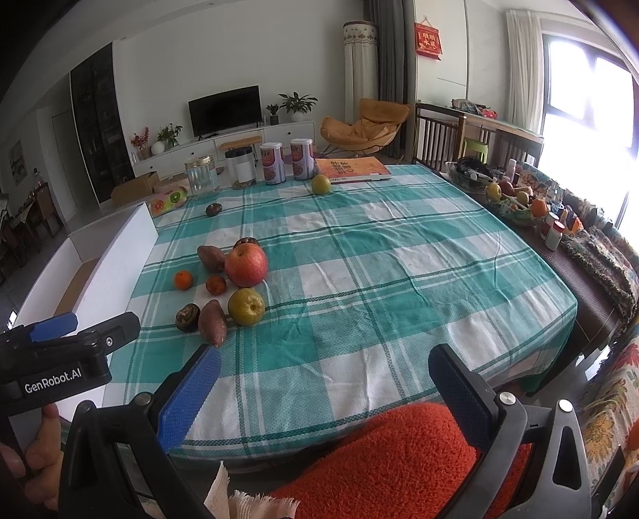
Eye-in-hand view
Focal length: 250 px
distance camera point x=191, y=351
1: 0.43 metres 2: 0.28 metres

2: 0.28 metres

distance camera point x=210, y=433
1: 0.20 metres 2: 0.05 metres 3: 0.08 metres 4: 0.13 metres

1: 0.20 metres

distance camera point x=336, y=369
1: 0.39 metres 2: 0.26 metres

2: 0.26 metres

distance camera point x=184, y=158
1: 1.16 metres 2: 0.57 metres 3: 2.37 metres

3: 2.37 metres

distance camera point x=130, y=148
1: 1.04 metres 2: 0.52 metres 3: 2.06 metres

3: 2.06 metres

